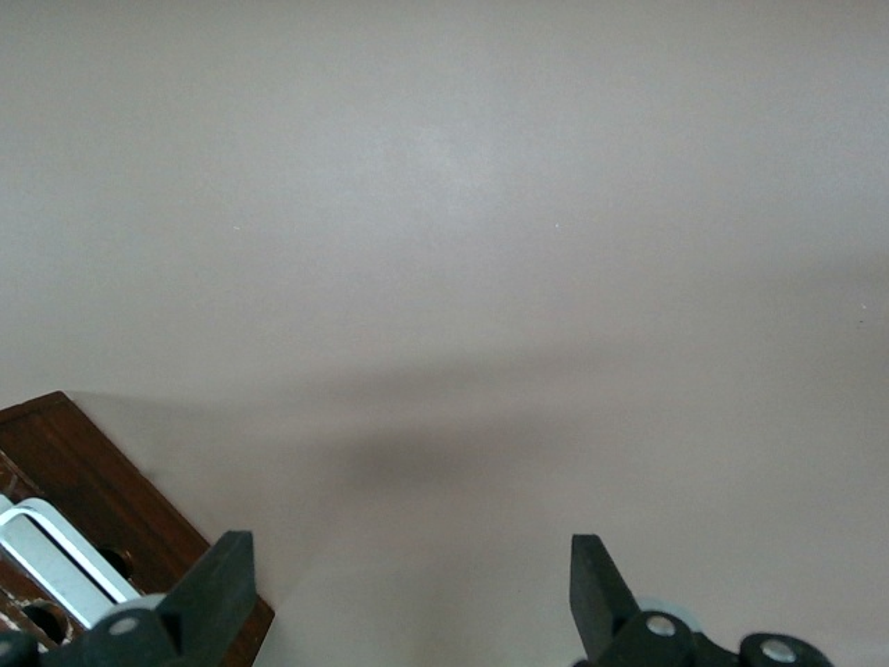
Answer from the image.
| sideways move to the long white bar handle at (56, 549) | Left 12 inches |
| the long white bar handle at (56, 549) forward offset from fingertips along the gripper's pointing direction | 10 inches |
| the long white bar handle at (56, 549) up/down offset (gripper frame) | Down 7 inches |
